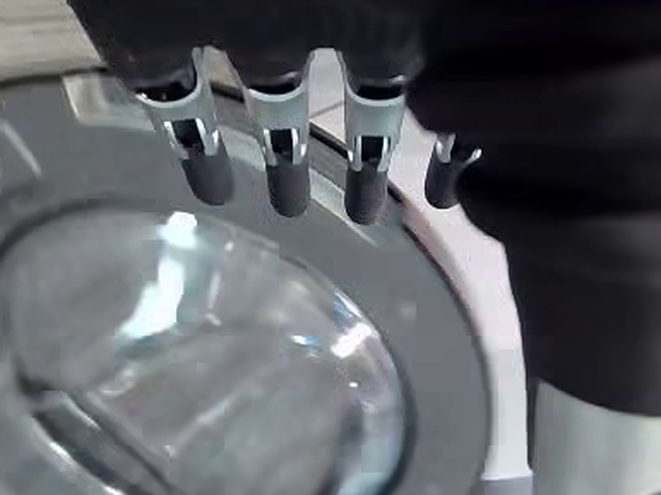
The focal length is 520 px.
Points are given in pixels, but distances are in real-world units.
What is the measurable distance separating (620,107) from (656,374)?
30mm

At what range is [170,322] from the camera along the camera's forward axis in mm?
263

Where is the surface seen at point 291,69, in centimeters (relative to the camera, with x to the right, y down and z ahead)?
(-0.8, -3.7, 11.8)

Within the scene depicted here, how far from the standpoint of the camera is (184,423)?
28.9 cm

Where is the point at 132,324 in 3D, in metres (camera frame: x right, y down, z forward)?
(-0.101, 0.040, 0.264)

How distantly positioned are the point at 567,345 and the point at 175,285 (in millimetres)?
229

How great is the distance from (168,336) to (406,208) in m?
0.14

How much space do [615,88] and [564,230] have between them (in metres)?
0.01

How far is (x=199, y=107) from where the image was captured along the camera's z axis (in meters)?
0.13

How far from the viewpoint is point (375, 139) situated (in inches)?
5.95

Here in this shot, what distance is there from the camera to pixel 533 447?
3.08 inches

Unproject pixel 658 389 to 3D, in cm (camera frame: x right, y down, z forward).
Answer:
(3.7, 1.6, 5.6)

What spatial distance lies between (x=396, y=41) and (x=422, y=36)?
1.0 cm

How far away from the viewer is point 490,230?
0.207ft

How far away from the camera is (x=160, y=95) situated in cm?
12.4

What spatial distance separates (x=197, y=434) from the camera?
0.959ft

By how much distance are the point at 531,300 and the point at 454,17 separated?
0.106ft

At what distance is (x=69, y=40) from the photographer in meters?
0.97
